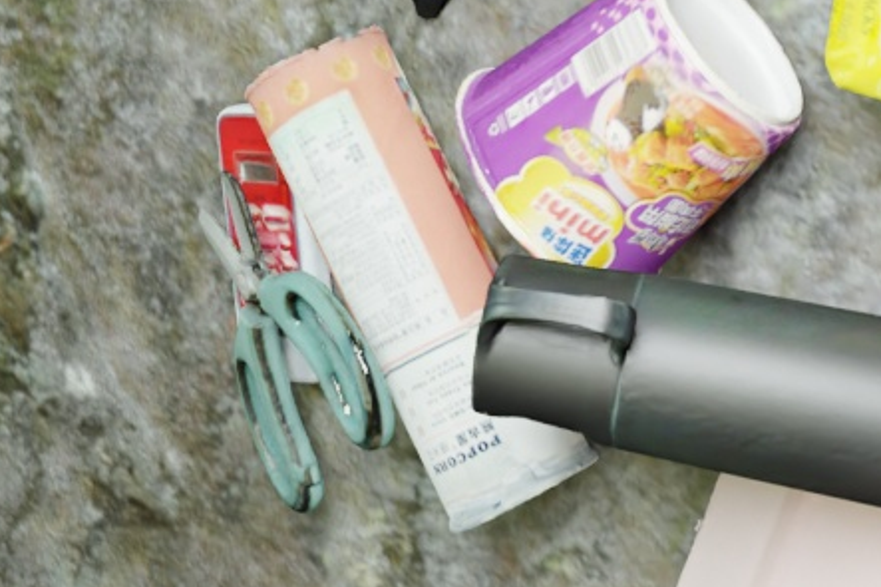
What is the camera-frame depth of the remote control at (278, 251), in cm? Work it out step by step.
Edges: (223, 108), (314, 379)
Real size parallel to the image plane ≈ 13.8 cm
Size in pixels = √((314 - 223)² + (379 - 108)²) = 286 px
Focal length ≈ 1820 px
Distance from the camera = focal length × real size / size in pixels = 1820 × 13.8 / 286 = 87.8 cm
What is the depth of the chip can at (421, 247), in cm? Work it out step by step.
Edges: (303, 52), (530, 500)
Real size parallel to the image plane ≈ 22.0 cm
Size in pixels = √((530 - 303)² + (500 - 52)²) = 502 px
Distance from the camera = focal length × real size / size in pixels = 1820 × 22.0 / 502 = 79.8 cm
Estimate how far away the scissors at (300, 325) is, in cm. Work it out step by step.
Edges: (224, 177), (360, 448)
Real size parallel to the image plane ≈ 14.0 cm
Size in pixels = √((360 - 224)² + (448 - 177)²) = 303 px
Distance from the camera = focal length × real size / size in pixels = 1820 × 14.0 / 303 = 84.1 cm
